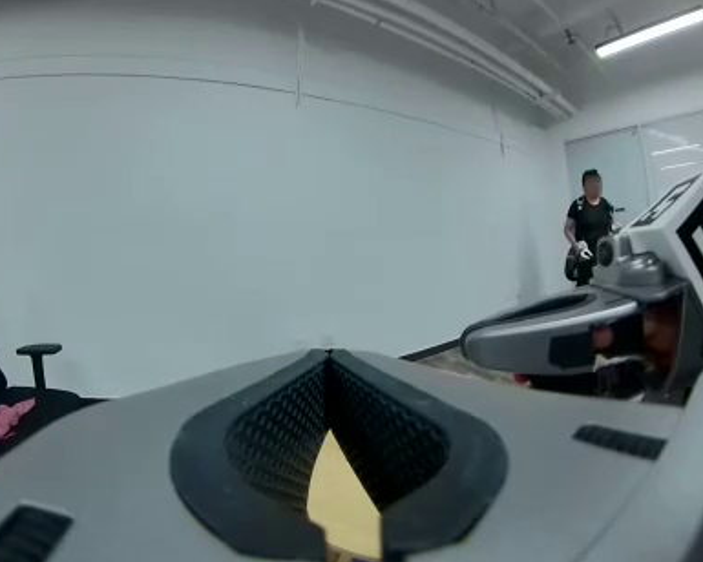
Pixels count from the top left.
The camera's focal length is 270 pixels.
Operator: how far is the spot at pixel (366, 190) from the spot at pixel (444, 176) in real life
Robot: Roughly 90 cm
Operator: I'm trying to figure out if the spot at pixel (444, 176) or the spot at pixel (506, 154) is closer to the camera. Which?
Robot: The spot at pixel (444, 176)
Operator: How far into the scene is the spot at pixel (366, 190), counting from the camera?
Robot: Roughly 201 cm
Operator: which of the spot at pixel (243, 79) and the spot at pixel (428, 165) does the camera see from farther away
Robot: The spot at pixel (428, 165)
Operator: Compute the depth of the spot at pixel (114, 156) in camera coordinates.
Robot: Roughly 116 cm
Operator: Would the spot at pixel (419, 250) be more than 100 cm from the camera in this shot? Reply YES or NO.
Robot: YES
